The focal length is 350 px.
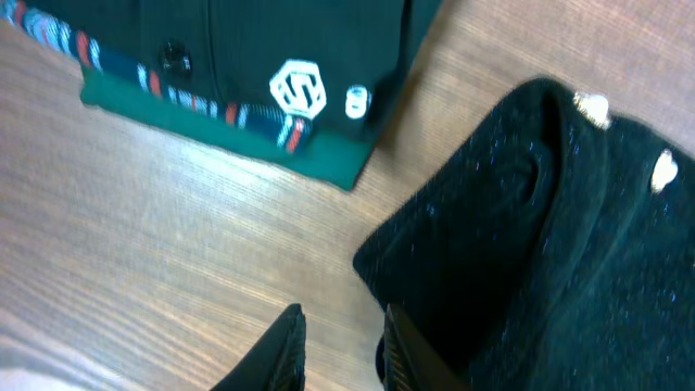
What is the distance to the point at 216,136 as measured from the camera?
0.685 ft

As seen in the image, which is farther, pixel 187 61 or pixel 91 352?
pixel 91 352

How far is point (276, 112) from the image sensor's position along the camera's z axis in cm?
18.3

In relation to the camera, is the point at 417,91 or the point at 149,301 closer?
the point at 417,91

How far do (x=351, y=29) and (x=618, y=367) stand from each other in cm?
30.0

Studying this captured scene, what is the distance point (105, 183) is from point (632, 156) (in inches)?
13.57

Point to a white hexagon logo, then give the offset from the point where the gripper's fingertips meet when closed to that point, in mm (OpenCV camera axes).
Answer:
[298,89], offset (-19, -76, 43)

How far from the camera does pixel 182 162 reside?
0.236m

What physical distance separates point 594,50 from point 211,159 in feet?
0.867

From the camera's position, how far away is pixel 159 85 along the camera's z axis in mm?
172

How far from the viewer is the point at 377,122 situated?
16.5 cm

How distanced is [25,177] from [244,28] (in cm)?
21.2

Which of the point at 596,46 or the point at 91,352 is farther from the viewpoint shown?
the point at 91,352

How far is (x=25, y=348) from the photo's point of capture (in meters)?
0.256

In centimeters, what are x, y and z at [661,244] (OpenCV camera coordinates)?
(21.5, 3.3, 23.9)

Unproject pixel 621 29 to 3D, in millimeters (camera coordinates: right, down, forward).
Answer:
(179, -109, 228)

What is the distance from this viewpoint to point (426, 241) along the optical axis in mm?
228

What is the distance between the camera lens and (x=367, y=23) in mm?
130
